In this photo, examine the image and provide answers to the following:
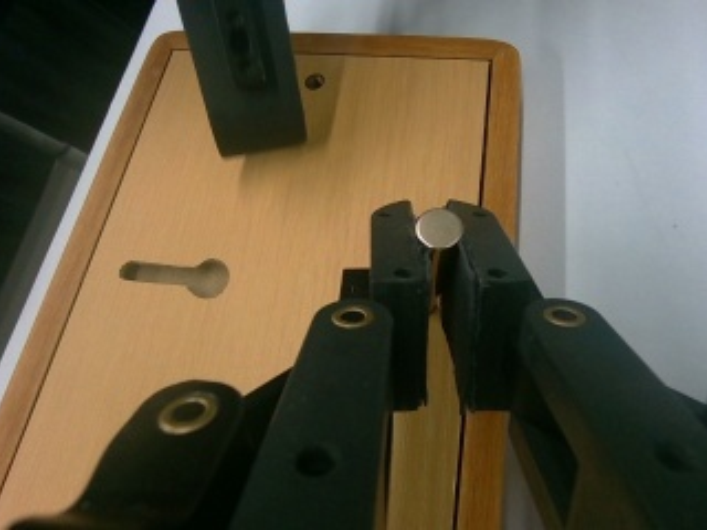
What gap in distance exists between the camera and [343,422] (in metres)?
0.054

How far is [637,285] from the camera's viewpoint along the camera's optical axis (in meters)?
0.113

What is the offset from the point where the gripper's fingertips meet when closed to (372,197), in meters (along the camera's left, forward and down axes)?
(0.009, 0.031, -0.015)

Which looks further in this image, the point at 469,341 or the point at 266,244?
the point at 266,244

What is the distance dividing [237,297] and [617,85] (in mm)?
127

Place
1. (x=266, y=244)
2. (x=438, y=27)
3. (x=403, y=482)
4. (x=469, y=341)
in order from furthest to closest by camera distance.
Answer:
1. (x=438, y=27)
2. (x=266, y=244)
3. (x=403, y=482)
4. (x=469, y=341)

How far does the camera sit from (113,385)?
0.403 ft

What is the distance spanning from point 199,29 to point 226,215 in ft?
0.159

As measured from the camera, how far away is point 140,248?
0.145 metres

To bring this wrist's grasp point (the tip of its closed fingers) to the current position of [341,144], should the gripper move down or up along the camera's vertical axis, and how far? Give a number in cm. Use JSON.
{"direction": "up", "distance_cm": 3.2}

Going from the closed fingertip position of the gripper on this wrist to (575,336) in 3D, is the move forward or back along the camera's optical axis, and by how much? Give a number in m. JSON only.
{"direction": "back", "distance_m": 0.042}

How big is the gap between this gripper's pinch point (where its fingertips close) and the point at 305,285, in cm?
3.5

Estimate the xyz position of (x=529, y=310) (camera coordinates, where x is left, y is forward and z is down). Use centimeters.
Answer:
(-2.7, 7.1, 0.7)

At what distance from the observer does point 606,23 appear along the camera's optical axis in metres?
0.148

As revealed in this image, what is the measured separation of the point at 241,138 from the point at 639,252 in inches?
4.40

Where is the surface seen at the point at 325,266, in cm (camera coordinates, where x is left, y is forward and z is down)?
(0.7, 12.9, 0.0)

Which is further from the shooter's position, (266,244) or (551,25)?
(551,25)

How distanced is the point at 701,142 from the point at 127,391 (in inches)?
6.19

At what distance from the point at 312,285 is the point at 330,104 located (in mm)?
63

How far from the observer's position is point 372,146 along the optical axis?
14.5 cm

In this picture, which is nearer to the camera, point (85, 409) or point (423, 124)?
point (85, 409)

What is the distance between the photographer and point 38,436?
4.74 inches

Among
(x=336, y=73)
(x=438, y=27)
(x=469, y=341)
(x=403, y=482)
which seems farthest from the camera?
(x=438, y=27)

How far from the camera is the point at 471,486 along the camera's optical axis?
0.107 m

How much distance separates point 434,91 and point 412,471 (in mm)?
112

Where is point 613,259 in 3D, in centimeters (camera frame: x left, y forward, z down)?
(-6.8, 11.9, -0.1)

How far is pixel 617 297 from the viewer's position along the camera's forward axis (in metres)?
0.115
